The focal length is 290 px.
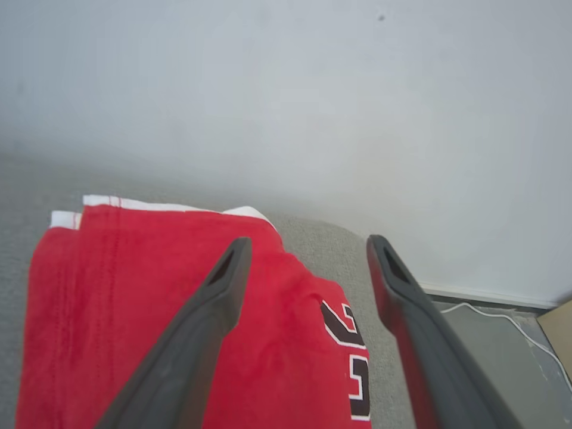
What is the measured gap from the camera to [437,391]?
0.06 metres

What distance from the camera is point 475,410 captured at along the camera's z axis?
0.162 ft

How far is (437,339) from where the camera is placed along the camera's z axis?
65 mm

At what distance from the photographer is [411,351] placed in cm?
6.7

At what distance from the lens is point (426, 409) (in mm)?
58

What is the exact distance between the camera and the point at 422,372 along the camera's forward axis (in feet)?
0.20

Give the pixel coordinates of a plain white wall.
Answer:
(354, 90)

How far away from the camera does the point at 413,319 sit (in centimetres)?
7.2
